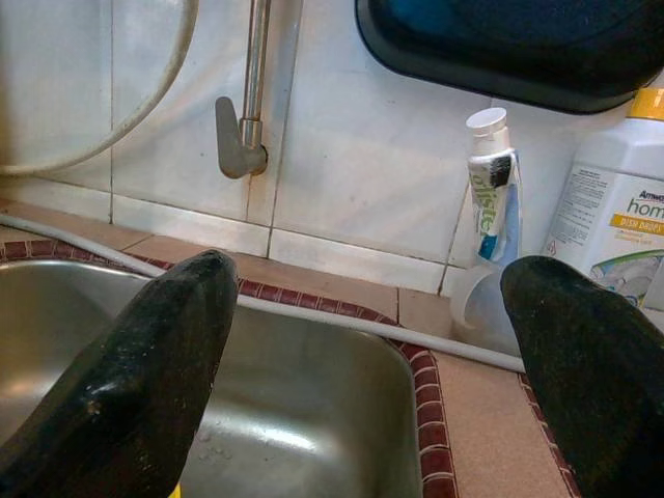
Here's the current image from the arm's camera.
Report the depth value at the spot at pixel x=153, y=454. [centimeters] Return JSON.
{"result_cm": 6.1}
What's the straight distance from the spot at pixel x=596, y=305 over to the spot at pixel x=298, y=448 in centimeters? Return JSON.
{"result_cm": 37.5}
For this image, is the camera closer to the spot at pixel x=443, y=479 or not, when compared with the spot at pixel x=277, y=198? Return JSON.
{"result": true}
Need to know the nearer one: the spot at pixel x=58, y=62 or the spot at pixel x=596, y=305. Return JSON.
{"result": "spot at pixel x=596, y=305"}
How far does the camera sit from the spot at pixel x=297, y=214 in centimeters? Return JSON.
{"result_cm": 44.1}
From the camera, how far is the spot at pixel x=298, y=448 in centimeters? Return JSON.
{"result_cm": 39.1}
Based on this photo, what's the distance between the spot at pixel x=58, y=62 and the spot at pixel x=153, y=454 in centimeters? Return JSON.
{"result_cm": 50.2}
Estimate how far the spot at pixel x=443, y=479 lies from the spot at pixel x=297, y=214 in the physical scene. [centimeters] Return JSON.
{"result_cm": 28.8}
